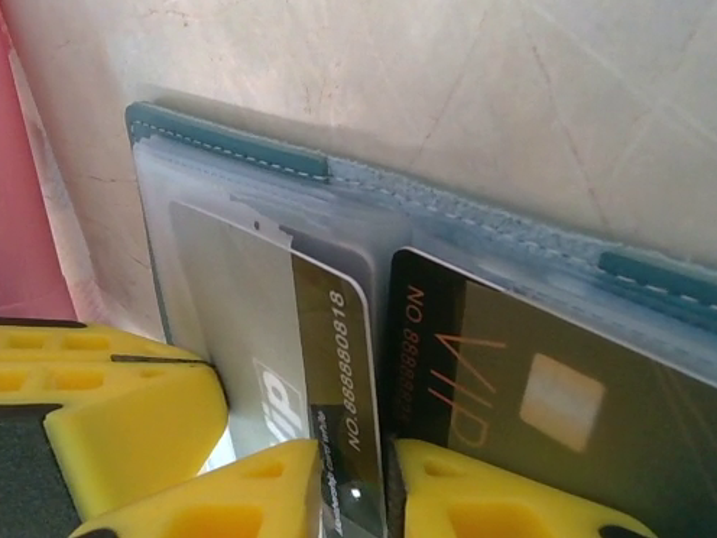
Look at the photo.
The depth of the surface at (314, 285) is 8.2cm.
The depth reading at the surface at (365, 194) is 8.5cm.
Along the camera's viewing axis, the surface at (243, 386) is 11.4cm out.
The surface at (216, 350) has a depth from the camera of 11.7cm.
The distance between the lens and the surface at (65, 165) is 16.1cm.
